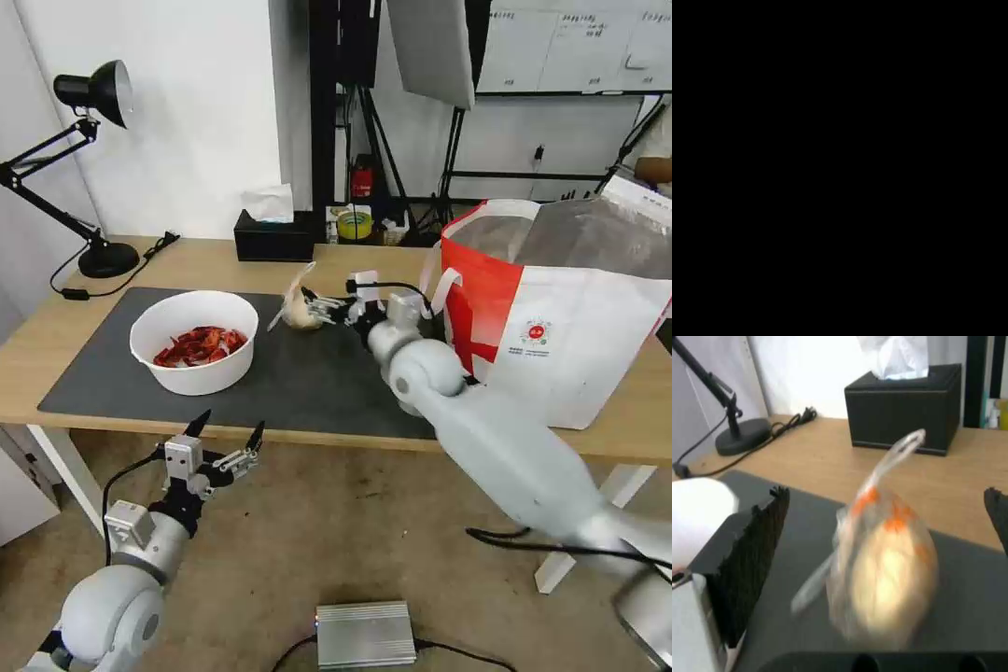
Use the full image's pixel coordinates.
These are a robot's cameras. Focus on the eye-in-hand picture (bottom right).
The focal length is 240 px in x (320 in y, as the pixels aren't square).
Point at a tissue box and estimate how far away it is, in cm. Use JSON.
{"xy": [905, 410], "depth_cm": 42.7}
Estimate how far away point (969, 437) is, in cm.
46.6
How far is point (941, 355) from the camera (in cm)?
60.8
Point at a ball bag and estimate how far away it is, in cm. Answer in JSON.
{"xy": [885, 579], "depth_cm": 19.5}
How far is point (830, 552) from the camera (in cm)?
31.2
